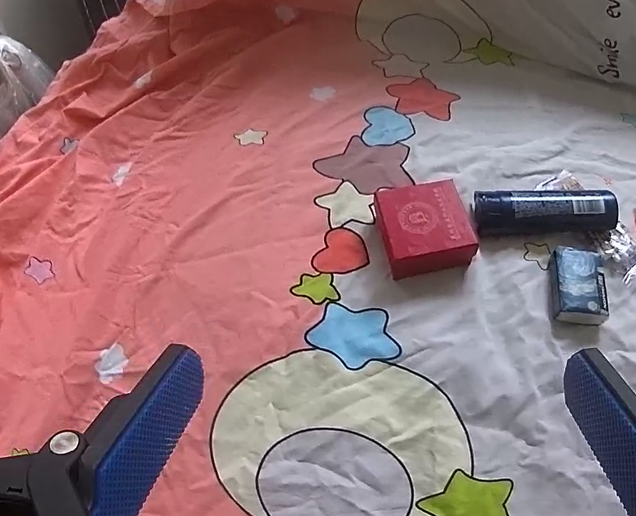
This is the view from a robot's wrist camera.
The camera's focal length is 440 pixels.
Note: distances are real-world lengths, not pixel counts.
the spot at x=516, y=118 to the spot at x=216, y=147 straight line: 33.5 centimetres.
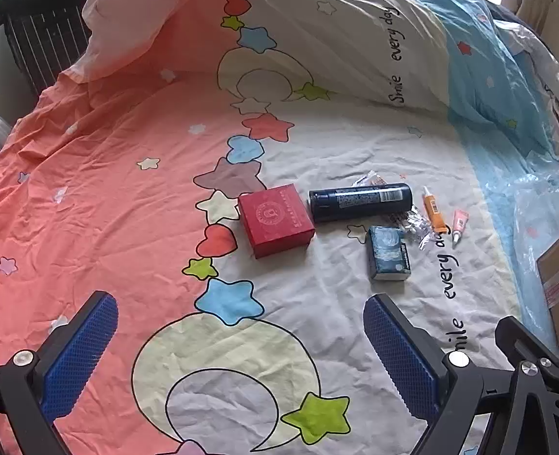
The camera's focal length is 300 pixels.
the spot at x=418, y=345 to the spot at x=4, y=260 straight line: 45.8 centimetres.
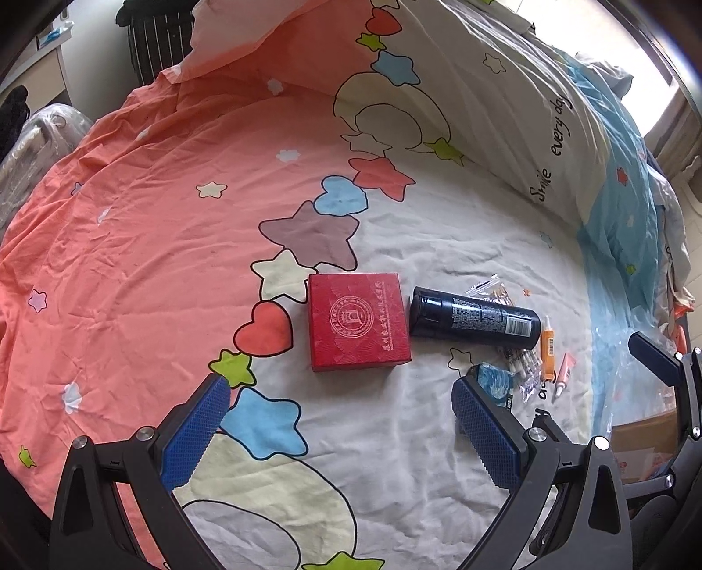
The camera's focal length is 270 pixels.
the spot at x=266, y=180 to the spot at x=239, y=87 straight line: 21.4 centimetres.
